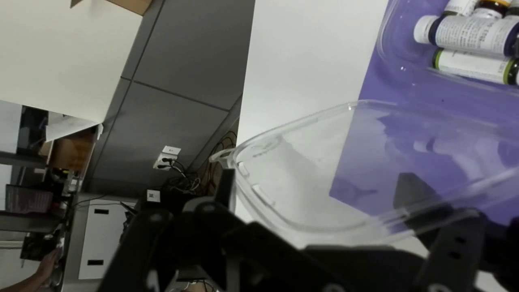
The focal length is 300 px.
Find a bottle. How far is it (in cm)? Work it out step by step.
Position in the image: (480, 35)
Edge pixels: (465, 51), (467, 17)
Size in the image = √((467 - 465)² + (51 - 17)²) = 34 px
True size ≈ 2.6 cm
Depth = focal length · true size / size in the image = 300 · 2.6 / 34 = 22.9 cm
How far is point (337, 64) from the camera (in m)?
0.38
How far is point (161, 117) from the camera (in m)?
1.82
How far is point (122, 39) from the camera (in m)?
1.40
